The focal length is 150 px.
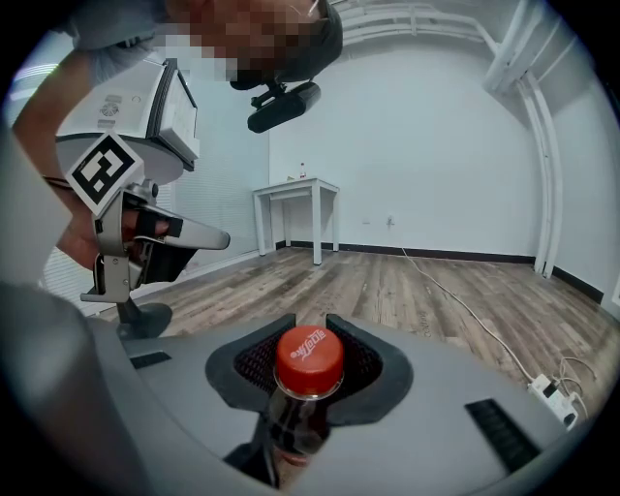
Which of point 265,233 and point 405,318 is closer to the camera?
point 405,318

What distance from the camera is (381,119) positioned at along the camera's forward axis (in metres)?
1.22

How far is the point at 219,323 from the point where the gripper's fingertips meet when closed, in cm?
66.6

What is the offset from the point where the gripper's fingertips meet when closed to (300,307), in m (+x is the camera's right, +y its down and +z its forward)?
(-0.048, 0.269, 0.573)

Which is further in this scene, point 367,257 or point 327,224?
point 327,224

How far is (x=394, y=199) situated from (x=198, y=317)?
181.5cm

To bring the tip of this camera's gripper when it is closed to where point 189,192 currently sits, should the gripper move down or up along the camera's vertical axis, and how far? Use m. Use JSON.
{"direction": "up", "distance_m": 0.460}

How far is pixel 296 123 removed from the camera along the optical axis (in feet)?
5.41

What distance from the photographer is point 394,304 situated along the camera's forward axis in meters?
0.65

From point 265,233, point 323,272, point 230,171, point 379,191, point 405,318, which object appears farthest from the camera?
point 265,233

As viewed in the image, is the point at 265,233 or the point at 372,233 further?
the point at 265,233

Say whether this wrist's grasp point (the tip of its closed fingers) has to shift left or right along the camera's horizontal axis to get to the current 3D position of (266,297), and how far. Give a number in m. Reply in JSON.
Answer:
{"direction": "left", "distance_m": 0.246}

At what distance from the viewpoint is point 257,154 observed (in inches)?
59.42

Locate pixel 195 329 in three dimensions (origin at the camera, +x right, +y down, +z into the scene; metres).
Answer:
(-0.500, 0.376, 0.470)

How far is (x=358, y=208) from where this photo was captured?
1.57 metres

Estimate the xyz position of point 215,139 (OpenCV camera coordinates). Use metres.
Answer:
(-0.901, -0.964, 1.047)

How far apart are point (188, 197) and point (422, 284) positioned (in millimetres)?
1855

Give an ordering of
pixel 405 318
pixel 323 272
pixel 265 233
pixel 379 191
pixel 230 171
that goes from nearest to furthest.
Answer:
pixel 405 318 → pixel 323 272 → pixel 230 171 → pixel 379 191 → pixel 265 233

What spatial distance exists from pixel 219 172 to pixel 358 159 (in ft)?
4.72

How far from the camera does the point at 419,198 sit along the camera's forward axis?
4.071 feet

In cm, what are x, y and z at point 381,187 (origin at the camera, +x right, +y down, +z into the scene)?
(73.0, -57.9, 140.8)

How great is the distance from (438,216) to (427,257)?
1.423 ft

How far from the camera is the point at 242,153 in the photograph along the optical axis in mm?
1340

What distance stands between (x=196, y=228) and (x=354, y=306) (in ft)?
2.34

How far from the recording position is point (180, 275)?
902mm

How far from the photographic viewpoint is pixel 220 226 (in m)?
1.24

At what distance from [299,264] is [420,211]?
1316 mm
